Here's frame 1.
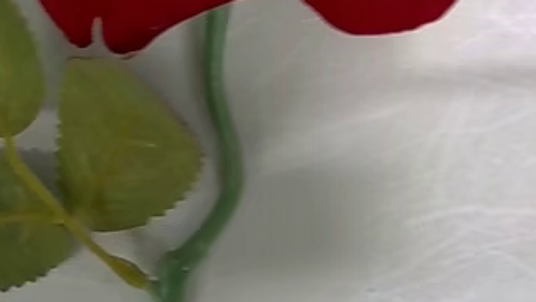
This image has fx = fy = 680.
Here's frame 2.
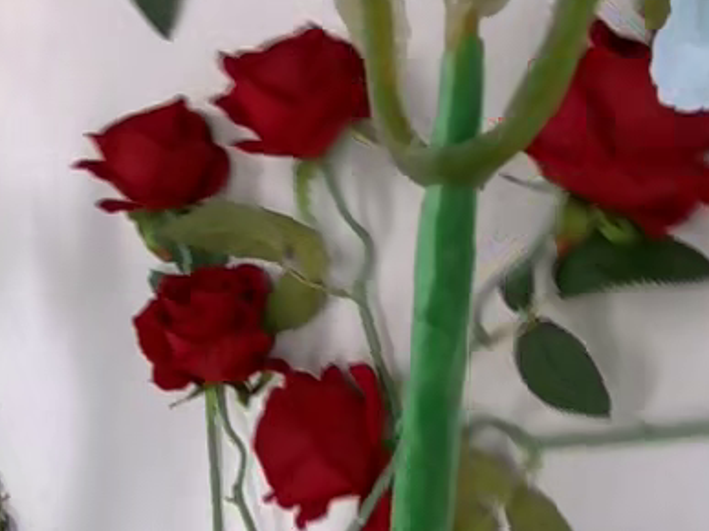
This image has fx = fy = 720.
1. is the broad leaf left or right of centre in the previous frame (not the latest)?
left
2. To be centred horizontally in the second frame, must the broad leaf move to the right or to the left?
left
